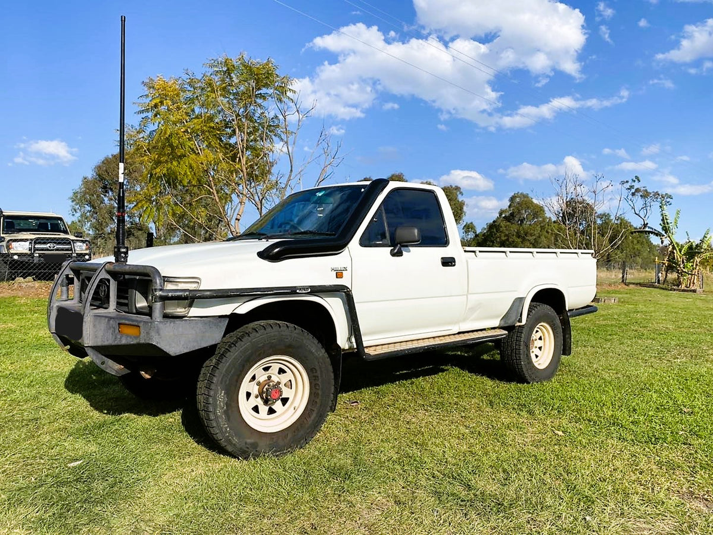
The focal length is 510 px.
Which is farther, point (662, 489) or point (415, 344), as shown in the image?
point (415, 344)

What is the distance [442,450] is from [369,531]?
113 cm

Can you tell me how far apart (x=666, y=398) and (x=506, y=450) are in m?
2.22

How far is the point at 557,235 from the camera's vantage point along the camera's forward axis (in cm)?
2888

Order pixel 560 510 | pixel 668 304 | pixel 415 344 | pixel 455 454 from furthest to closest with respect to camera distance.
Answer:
1. pixel 668 304
2. pixel 415 344
3. pixel 455 454
4. pixel 560 510

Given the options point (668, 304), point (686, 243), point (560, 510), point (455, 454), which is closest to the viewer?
point (560, 510)

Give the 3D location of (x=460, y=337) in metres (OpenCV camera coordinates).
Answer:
(0.97, 0.65, 4.73)

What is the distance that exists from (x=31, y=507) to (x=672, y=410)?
483 centimetres

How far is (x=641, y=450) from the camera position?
3.58 m

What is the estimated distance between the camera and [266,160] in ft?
38.7

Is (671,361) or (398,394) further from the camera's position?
(671,361)

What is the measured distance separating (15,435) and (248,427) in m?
1.91

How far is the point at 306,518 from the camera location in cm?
272

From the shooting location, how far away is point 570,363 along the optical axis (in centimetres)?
635

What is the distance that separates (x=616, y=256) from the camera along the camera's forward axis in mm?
33553

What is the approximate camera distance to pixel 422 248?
4.46 meters

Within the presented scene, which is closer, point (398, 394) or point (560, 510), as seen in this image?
point (560, 510)

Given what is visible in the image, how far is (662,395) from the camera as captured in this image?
4866 millimetres

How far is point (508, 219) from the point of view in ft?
114

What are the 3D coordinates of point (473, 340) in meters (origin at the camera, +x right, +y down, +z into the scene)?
(1.10, 0.68, 4.74)

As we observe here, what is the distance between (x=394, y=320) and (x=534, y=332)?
203cm

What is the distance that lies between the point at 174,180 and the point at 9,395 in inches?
385

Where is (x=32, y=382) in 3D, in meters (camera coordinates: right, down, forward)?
(-3.32, 1.18, 5.21)
